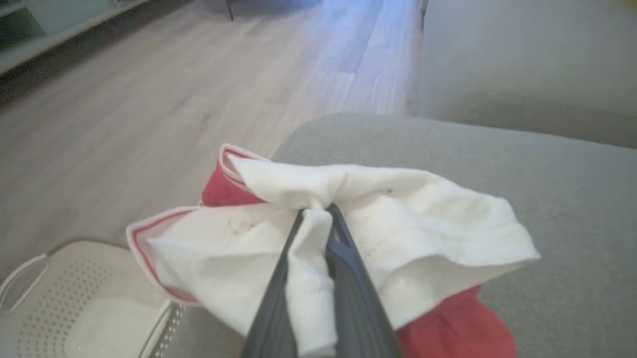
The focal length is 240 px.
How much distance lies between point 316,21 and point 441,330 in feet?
5.978

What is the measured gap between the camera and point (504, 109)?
1.317 ft

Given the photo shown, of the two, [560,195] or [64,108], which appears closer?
[560,195]

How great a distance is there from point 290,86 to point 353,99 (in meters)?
0.291

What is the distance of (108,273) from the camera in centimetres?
51.4

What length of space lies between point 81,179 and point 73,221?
17.6 centimetres

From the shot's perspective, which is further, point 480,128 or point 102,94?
point 102,94

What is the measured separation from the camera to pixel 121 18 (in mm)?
1797

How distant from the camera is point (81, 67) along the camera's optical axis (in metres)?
1.285

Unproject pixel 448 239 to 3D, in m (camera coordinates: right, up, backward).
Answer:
(0.057, -0.022, -0.107)

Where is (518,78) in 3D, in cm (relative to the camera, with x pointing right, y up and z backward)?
(33.6, 18.7, -39.5)

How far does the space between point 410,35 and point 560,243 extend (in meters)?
1.552

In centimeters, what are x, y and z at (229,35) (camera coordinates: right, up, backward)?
(-54.4, 94.0, -145.0)

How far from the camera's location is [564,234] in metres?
0.179

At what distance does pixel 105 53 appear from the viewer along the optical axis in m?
1.388

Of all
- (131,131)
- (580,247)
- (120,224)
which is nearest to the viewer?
(580,247)

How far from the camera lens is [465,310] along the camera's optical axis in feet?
0.376

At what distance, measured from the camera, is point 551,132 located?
0.390 meters

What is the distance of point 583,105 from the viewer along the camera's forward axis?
1.198 ft

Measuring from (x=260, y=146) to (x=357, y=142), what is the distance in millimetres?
629

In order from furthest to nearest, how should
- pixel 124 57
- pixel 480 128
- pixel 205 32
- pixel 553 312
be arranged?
pixel 205 32, pixel 124 57, pixel 480 128, pixel 553 312

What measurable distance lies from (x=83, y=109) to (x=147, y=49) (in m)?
0.594

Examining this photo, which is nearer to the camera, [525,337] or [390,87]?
[525,337]
